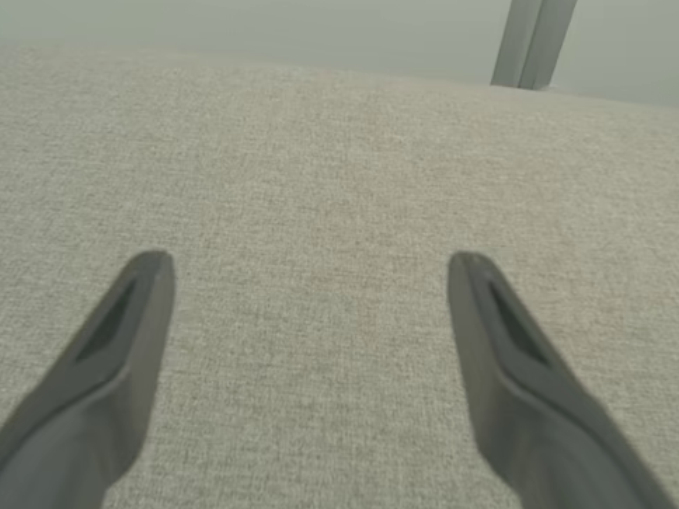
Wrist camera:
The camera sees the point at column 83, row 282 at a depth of 247 millimeters.
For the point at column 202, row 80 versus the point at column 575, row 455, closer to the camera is the point at column 575, row 455.
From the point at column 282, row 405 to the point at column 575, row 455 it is 151 millimeters.
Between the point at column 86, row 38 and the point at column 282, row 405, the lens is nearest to the point at column 282, row 405.
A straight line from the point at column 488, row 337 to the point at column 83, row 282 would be 196 millimeters long.
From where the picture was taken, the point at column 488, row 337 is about 86 millimeters away.
